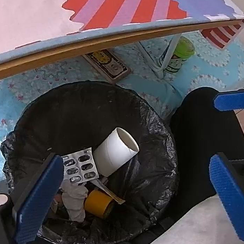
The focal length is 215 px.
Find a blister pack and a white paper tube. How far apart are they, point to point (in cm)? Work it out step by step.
Blister pack: at (79, 168), depth ≈ 37.1 cm
White paper tube: at (116, 150), depth ≈ 36.2 cm
Difference in the image plane ≈ 8.0 cm
Depth difference = 37.1 − 36.2 = 0.9 cm
Distance = √(difference in the image plane² + depth difference²) = √(8.0² + 0.9²) = 8.1 cm
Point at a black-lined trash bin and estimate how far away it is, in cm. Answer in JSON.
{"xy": [159, 126], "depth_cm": 31.9}
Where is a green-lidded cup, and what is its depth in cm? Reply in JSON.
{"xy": [178, 56], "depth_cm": 56.0}
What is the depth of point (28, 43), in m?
0.182
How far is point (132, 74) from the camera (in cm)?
56.4
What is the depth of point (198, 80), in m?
0.645
